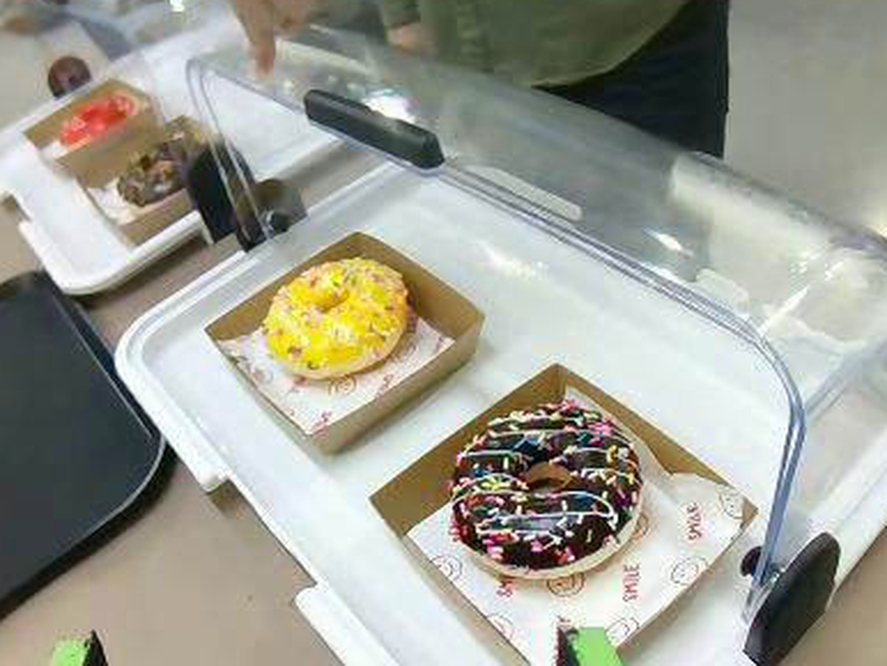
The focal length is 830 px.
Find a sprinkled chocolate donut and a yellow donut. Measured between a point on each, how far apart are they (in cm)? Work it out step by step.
Sprinkled chocolate donut: pixel (518, 522), depth ≈ 37.1 cm
Yellow donut: pixel (341, 315), depth ≈ 49.9 cm
Difference in the image plane ≈ 13.6 cm
Depth difference = 49.9 - 37.1 = 12.8 cm
Distance = √(difference in the image plane² + depth difference²) = √(13.6² + 12.8²) = 18.7 cm
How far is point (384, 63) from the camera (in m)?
0.390
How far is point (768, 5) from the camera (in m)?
2.274
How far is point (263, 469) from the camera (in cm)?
48.2
